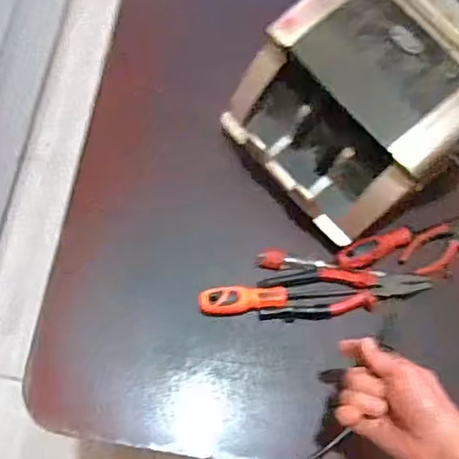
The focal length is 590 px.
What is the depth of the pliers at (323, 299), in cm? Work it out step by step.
Edge pixels: (263, 284), (433, 284)
True size across the view ≈ 21.3 cm
Size in the image = 433 - 263 = 170 px
Distance = focal length · true size / size in the image = 590 · 21.3 / 170 = 73.9 cm
